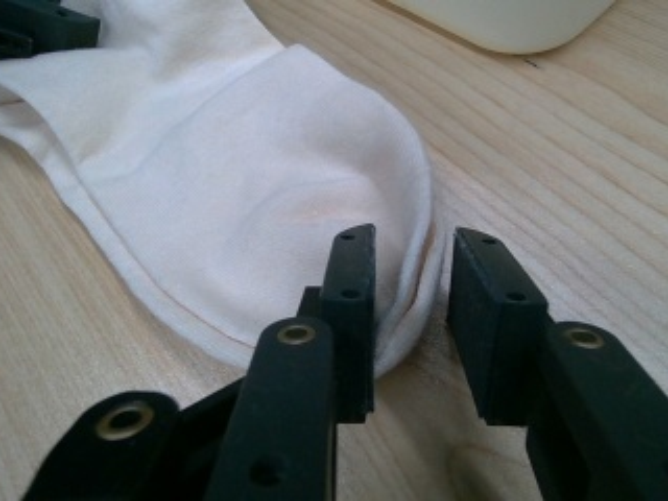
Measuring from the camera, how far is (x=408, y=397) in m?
0.10

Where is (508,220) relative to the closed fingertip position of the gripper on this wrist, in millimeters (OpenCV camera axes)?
(27, -15, 6)

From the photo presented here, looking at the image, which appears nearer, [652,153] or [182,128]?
[652,153]

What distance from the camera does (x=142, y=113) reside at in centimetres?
15.9

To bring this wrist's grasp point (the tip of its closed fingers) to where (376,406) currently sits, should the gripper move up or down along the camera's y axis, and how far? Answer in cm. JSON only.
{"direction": "down", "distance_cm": 2.8}

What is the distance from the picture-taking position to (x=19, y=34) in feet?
0.50

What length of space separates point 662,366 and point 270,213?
9.8 cm

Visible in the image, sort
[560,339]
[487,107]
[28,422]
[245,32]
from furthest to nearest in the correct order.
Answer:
[245,32]
[487,107]
[28,422]
[560,339]

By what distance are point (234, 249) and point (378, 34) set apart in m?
0.10

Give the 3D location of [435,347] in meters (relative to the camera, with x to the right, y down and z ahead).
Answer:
(0.022, 0.021, 0.095)

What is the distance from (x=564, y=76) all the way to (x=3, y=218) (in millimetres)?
183

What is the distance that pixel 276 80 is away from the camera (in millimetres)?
141

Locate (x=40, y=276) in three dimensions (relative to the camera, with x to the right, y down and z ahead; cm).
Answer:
(-8.4, 0.7, 13.8)

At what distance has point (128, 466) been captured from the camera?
0.05 meters

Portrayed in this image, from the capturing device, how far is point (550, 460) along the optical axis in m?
0.06

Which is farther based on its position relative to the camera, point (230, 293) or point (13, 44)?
point (13, 44)

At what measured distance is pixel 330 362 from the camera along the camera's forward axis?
0.06 m

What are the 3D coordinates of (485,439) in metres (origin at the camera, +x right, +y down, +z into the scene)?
(0.032, 0.040, 0.093)

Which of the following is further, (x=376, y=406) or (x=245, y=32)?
(x=245, y=32)

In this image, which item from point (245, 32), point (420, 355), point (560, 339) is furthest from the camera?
point (245, 32)

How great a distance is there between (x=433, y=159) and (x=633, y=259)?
0.195 feet

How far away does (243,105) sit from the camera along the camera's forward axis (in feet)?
0.47

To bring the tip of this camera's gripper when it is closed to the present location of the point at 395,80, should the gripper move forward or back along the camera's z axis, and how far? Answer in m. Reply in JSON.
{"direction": "forward", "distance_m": 0.040}

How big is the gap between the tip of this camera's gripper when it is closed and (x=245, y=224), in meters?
0.04

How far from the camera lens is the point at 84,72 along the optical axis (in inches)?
6.13

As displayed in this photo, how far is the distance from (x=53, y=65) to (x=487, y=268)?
154 millimetres

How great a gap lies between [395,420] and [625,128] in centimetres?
10.5
